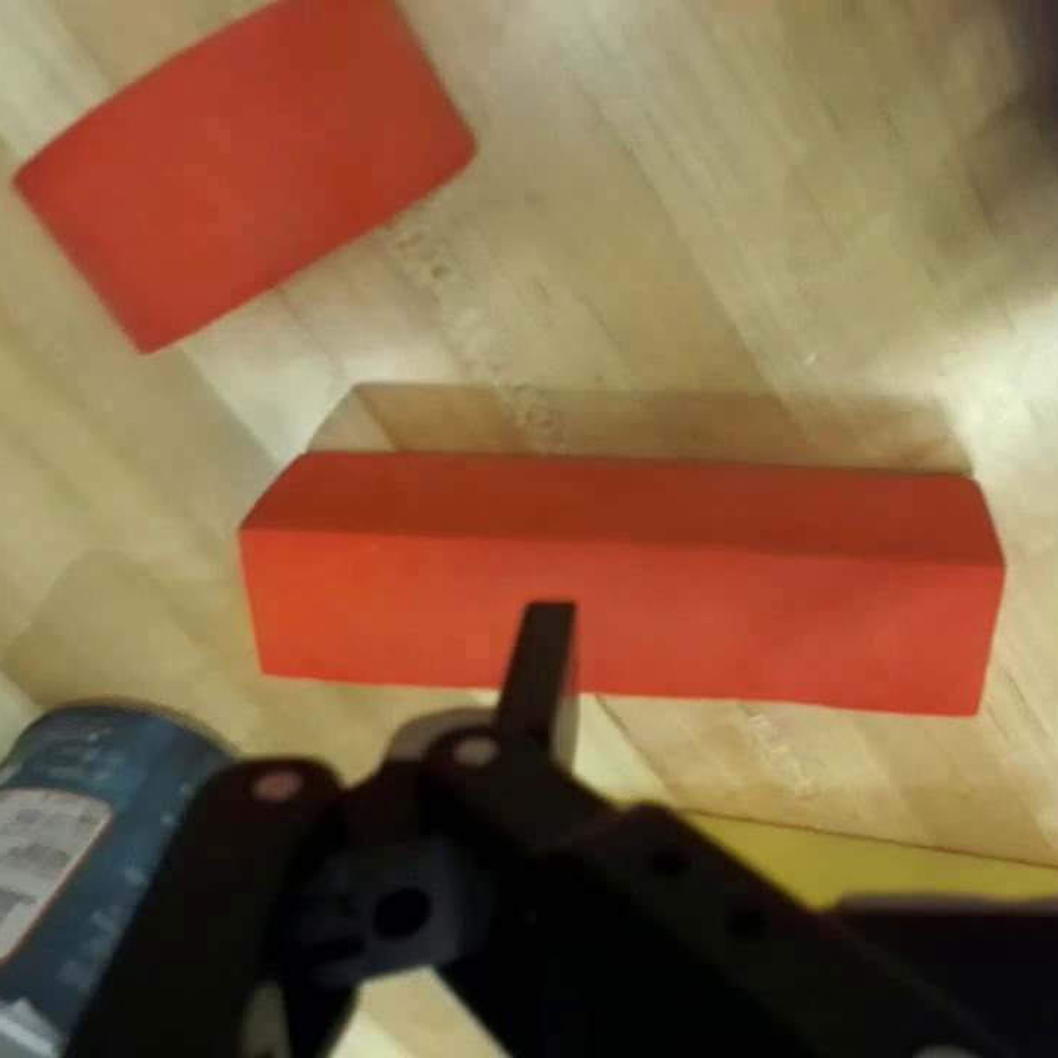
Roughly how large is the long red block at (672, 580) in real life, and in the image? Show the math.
True size ≈ 14.5 cm
Edge pixels: (243, 557), (1000, 598)
Apparent size = sqrt((1000 - 243)^2 + (598 - 557)^2) = 758 px
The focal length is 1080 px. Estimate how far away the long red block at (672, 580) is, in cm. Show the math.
Depth = focal length * true size / apparent size = 1080 * 14.5 / 758 = 20.7 cm
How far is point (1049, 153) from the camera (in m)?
0.200
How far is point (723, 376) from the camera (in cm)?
22.6
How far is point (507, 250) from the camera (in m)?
0.217
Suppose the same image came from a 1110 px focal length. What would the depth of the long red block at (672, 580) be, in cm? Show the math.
Depth = focal length * true size / apparent size = 1110 * 14.5 / 758 = 21.2 cm
